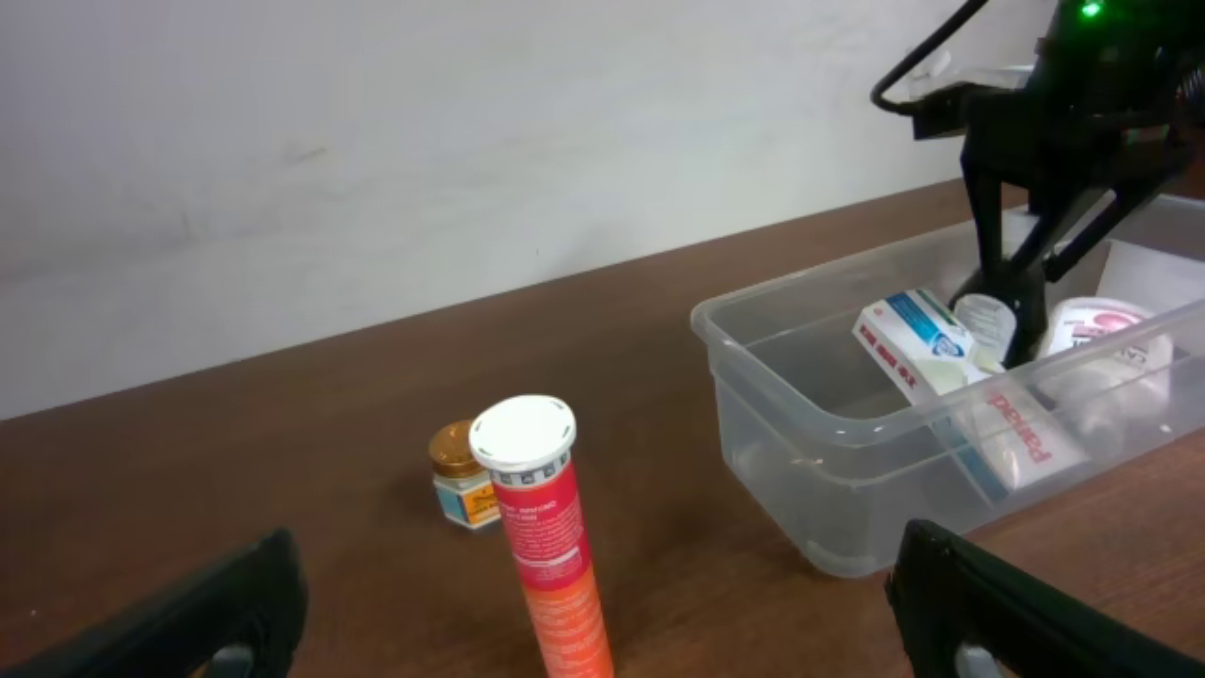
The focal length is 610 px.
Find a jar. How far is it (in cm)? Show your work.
Pixel: (462, 477)
Edges: (442, 428), (477, 527)
Span in pixels = √((477 - 442)² + (527 - 428)²) = 105 px
Physical span ≈ 6.0 cm
Distance from the camera = focal length × physical span / span in pixels = 610 × 6.0 / 105 = 34.9 cm
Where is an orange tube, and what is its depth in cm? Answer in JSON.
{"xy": [537, 528], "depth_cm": 18.4}
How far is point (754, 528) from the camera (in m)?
0.320
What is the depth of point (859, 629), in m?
0.263
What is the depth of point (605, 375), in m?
0.470
